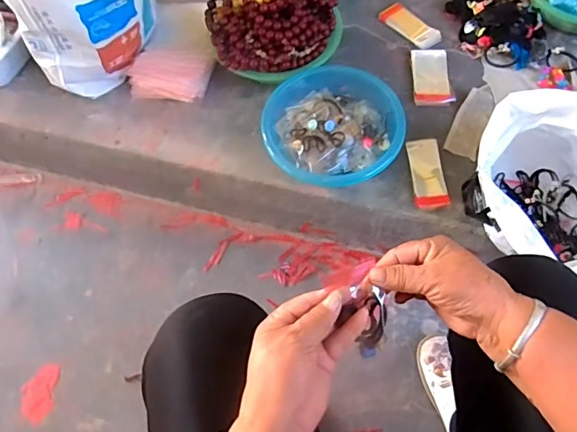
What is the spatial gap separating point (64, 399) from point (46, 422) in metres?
0.040

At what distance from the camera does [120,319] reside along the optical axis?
3.004 ft

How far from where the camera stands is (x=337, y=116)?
762 millimetres

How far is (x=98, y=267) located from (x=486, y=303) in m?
0.800

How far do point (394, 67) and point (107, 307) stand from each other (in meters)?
0.701

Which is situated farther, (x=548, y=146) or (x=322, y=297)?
(x=548, y=146)

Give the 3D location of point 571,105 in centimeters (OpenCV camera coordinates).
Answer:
(41.0, -16.0, 63.8)

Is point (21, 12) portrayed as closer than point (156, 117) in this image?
Yes

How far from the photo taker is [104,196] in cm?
104.6

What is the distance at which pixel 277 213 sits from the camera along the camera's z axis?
880mm

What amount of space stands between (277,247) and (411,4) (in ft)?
1.894

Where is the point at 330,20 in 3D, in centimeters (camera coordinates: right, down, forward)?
(7.8, -35.2, 83.8)

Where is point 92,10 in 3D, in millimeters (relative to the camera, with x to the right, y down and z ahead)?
(-300, -321, 766)

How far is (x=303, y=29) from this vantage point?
2.612ft

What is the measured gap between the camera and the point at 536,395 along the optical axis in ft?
1.141

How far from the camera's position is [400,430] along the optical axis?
78.7 centimetres

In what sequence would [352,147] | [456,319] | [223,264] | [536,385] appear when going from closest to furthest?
[536,385] < [456,319] < [352,147] < [223,264]

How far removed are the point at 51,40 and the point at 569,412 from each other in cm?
87.4

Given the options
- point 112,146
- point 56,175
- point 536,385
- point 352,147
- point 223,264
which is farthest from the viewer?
point 56,175

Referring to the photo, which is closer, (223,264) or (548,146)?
(548,146)

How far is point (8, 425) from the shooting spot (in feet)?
2.829

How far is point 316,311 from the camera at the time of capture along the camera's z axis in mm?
389

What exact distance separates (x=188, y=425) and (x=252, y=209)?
20.20 inches
